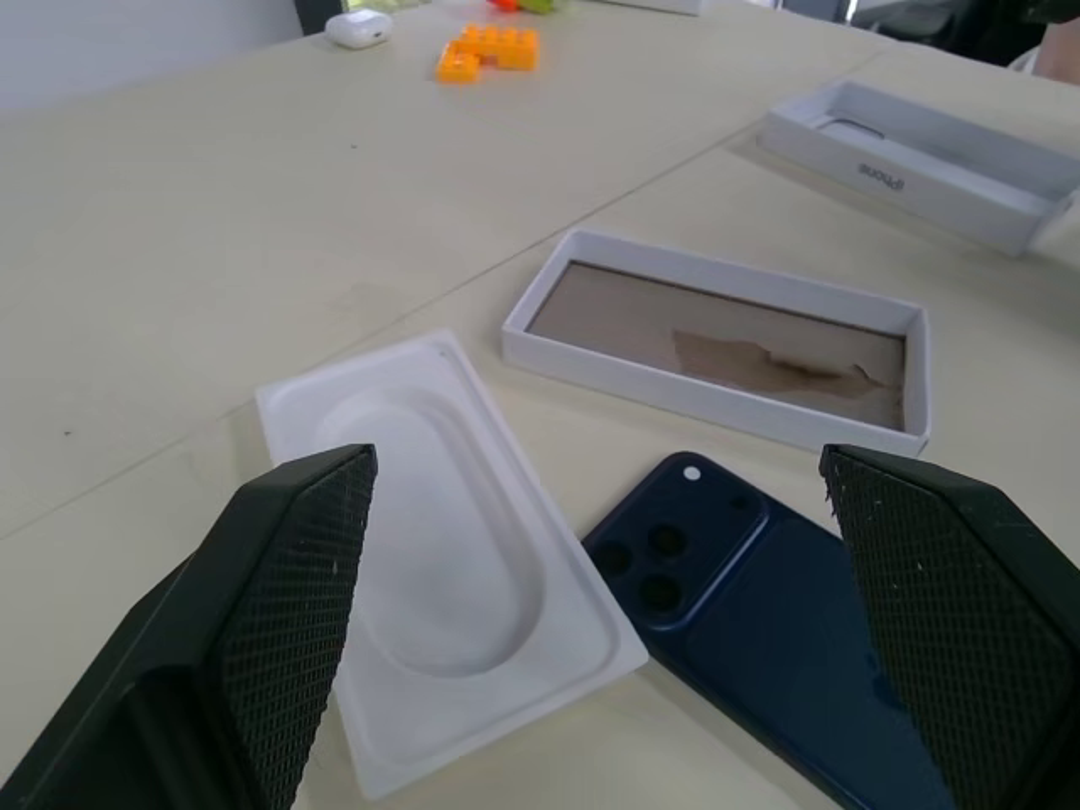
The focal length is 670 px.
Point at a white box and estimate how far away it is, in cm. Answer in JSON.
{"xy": [815, 304], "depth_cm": 30.8}
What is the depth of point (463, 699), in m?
0.182
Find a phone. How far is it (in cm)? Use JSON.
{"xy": [736, 591], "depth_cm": 20.7}
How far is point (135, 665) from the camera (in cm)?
5.6
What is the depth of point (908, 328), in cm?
30.0
